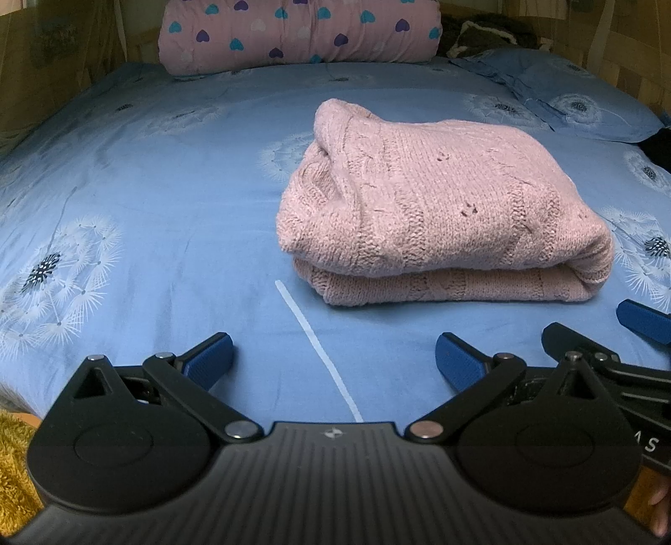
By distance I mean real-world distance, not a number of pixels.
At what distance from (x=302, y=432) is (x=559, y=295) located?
0.645 ft

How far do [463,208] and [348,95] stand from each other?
1.634ft

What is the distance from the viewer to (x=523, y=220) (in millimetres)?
143

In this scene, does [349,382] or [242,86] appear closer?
[349,382]

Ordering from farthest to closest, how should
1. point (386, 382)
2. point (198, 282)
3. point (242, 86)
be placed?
point (242, 86)
point (198, 282)
point (386, 382)

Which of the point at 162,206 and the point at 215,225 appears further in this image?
the point at 162,206

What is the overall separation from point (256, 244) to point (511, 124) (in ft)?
1.600

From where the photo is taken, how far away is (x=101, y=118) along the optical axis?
61.6 cm

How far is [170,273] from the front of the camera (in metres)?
0.210

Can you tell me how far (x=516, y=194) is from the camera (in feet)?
0.473

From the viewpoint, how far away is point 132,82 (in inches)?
36.33

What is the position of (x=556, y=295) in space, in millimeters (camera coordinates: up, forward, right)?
(-21, 174, 150)

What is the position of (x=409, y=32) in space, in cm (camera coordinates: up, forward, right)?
(67.6, 70.8, 21.5)

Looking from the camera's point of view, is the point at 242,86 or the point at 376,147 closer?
the point at 376,147

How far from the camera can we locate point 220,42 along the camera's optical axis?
0.695 metres

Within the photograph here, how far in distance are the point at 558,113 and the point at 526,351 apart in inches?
22.87

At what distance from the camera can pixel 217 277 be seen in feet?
0.677

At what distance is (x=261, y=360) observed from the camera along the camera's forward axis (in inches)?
6.41

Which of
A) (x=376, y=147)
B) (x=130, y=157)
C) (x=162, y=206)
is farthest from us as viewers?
(x=130, y=157)

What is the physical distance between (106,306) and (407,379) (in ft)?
0.703

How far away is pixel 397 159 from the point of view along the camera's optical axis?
6.76 inches

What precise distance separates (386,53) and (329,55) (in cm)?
17.0

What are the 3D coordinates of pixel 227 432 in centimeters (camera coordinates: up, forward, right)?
(-3.7, 5.8, -2.4)
